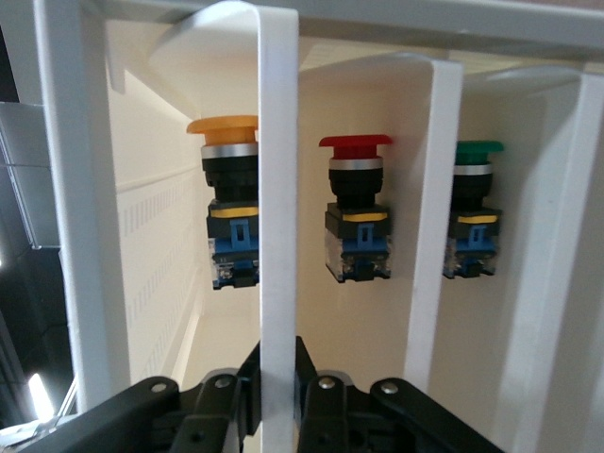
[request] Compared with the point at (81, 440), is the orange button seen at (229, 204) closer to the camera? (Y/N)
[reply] N
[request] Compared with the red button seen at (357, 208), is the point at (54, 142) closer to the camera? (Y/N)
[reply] Y
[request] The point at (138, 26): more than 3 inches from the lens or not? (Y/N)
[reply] Y
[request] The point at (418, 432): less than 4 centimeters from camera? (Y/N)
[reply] N
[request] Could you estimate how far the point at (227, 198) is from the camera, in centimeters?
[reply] Close to 18.0 centimeters.
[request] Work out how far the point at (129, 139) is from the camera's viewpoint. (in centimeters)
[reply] About 16.5 centimeters from the camera.
